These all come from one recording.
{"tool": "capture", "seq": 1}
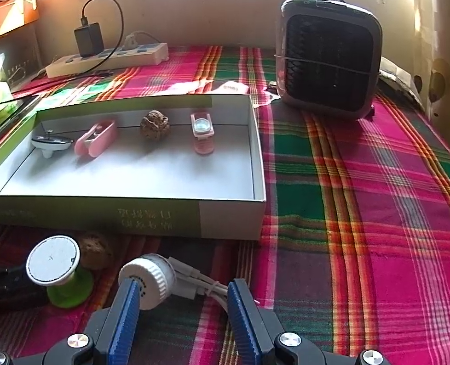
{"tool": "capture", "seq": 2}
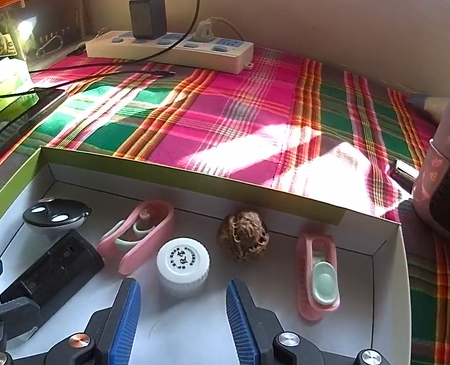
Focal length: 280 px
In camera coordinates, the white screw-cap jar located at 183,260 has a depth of 5 inches.
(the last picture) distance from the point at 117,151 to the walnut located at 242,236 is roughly 5 inches
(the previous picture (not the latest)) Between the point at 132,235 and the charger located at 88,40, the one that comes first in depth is the point at 132,235.
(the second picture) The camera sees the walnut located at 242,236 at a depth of 5 inches.
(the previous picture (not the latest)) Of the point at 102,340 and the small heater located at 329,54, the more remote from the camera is the small heater located at 329,54.
